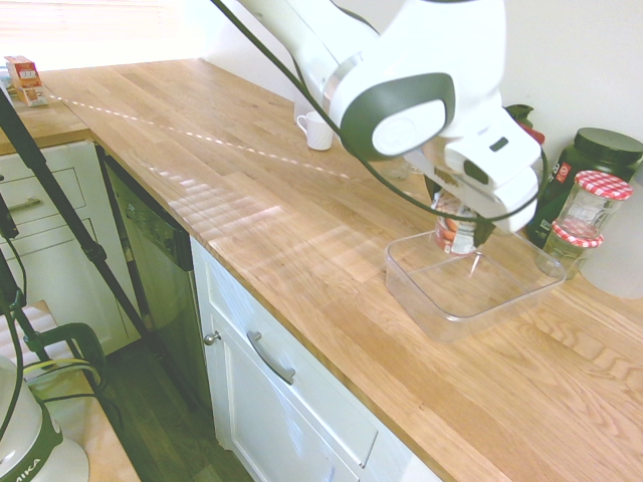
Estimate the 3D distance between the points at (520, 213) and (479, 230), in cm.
9.8
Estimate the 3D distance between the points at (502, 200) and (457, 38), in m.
0.17
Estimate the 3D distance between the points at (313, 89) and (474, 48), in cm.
15.5
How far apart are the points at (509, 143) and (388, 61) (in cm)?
15.9
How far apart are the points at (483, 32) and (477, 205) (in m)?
0.21
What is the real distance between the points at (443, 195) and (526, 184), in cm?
17.3
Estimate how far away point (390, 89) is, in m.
0.33
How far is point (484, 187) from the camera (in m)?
0.45
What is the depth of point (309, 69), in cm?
40.6
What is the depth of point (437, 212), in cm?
60.4
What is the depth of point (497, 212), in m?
0.45
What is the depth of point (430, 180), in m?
0.56
